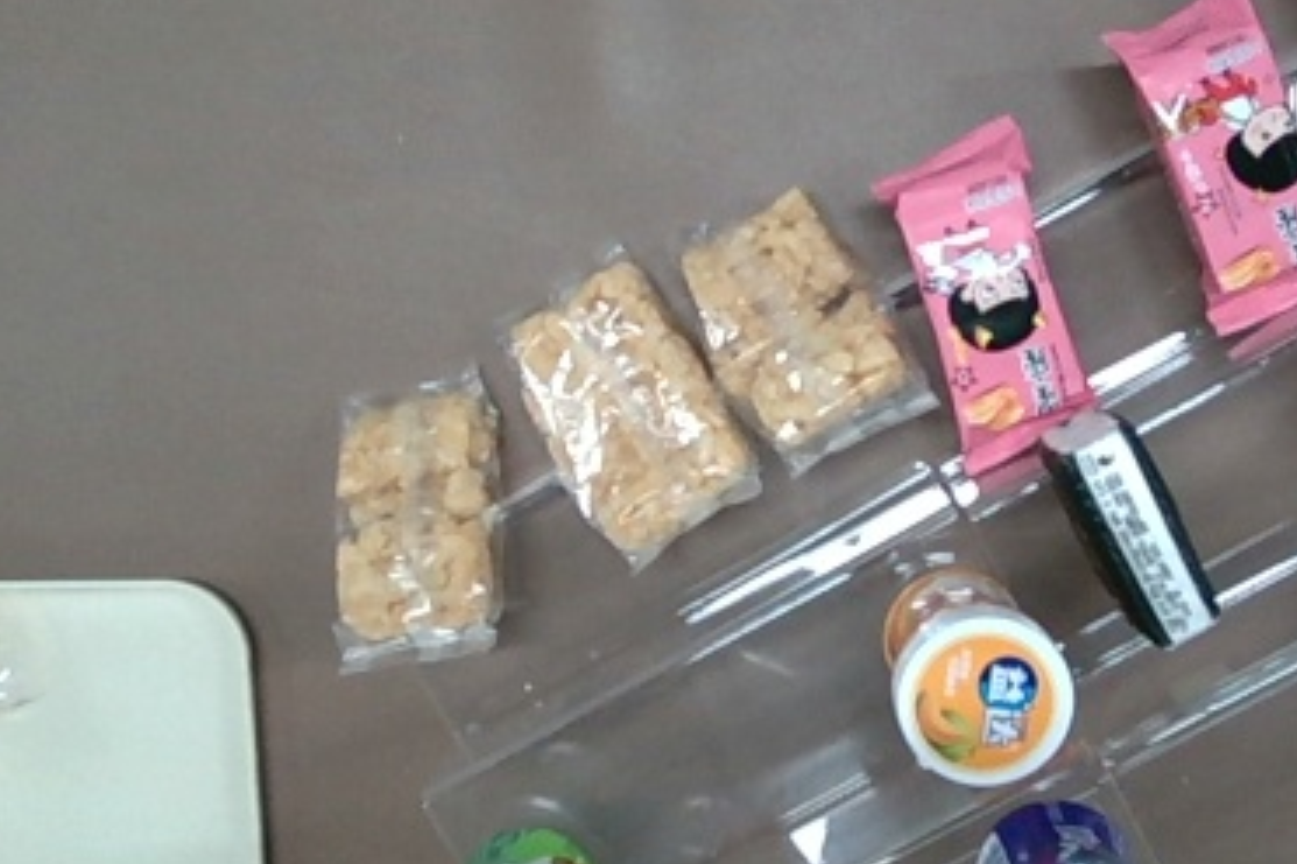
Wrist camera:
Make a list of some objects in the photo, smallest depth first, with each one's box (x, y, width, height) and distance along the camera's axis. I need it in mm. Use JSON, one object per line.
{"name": "orange label white bottle", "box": [884, 567, 193, 220], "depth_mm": 419}
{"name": "pink snack packet", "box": [874, 115, 217, 361], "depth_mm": 506}

